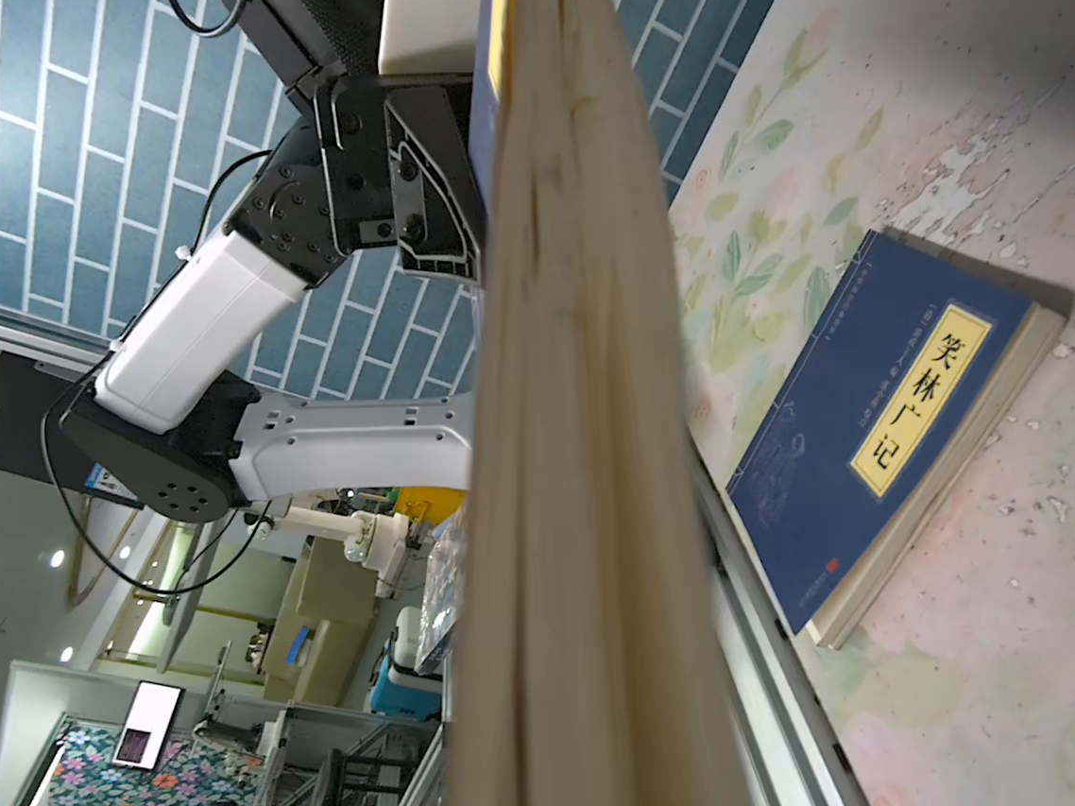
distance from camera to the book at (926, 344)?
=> About 320 mm
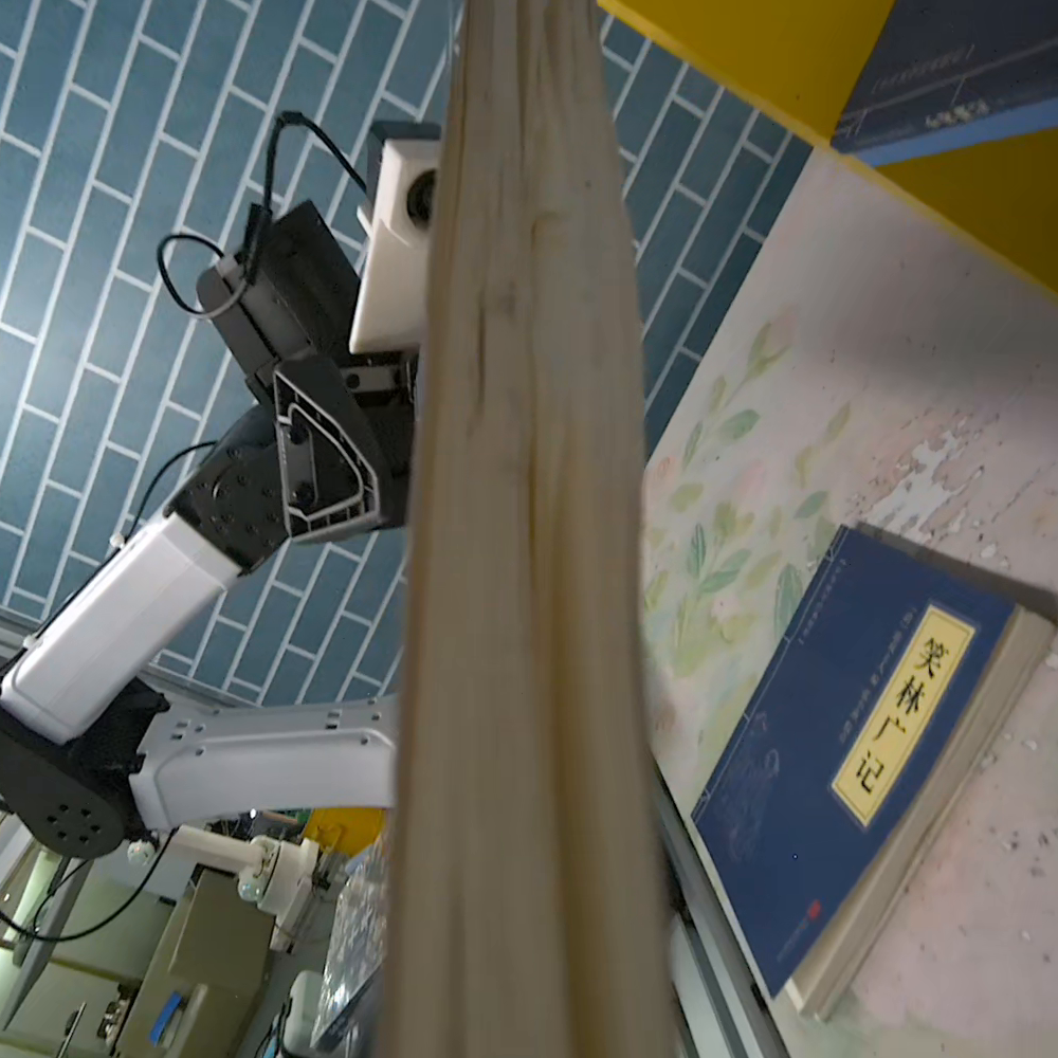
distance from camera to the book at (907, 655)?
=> About 325 mm
